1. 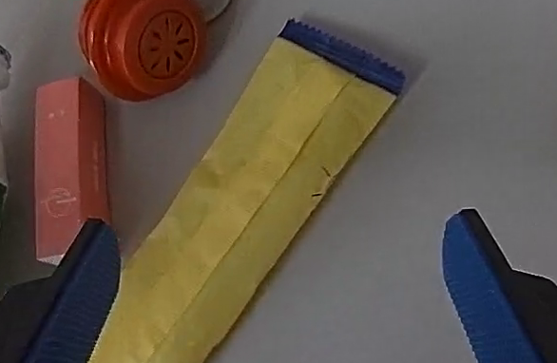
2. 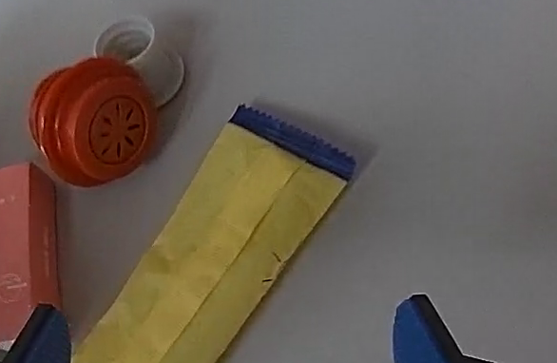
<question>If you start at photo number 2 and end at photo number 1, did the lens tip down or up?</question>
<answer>down</answer>
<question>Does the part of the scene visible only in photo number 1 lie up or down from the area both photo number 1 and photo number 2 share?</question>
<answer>down</answer>
